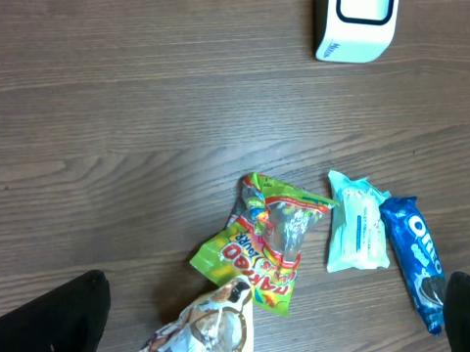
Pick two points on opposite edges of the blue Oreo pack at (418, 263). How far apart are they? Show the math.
Actual size ≈ 4.9 cm
Edges: (402, 270), (438, 257)
Apparent size = sqrt((438 - 402)^2 + (270 - 257)^2) = 38 px
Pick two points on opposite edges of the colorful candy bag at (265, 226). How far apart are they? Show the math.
Actual size ≈ 11.7 cm
Edges: (245, 274), (284, 182)
Apparent size = sqrt((284 - 245)^2 + (274 - 182)^2) = 100 px
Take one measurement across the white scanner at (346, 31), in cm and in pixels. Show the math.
Actual size ≈ 9.6 cm
Edges: (315, 31), (394, 31)
Apparent size = 394 - 315 = 79 px
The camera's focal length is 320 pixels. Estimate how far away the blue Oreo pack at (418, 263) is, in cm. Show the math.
Depth = focal length * actual size / apparent size = 320 * 4.9 / 38 = 41.3 cm
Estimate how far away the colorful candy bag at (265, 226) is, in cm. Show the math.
Depth = focal length * actual size / apparent size = 320 * 11.7 / 100 = 37.4 cm
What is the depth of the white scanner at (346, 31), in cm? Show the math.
Depth = focal length * actual size / apparent size = 320 * 9.6 / 79 = 38.9 cm
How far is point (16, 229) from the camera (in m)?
0.355
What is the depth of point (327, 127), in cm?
43.4
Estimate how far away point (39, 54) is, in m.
0.368
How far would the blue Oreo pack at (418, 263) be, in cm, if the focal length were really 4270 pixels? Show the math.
Depth = focal length * actual size / apparent size = 4270 * 4.9 / 38 = 550.6 cm
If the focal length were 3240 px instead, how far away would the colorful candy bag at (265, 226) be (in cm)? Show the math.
Depth = focal length * actual size / apparent size = 3240 * 11.7 / 100 = 379.1 cm
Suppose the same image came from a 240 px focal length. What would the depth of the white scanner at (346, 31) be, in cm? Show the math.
Depth = focal length * actual size / apparent size = 240 * 9.6 / 79 = 29.2 cm
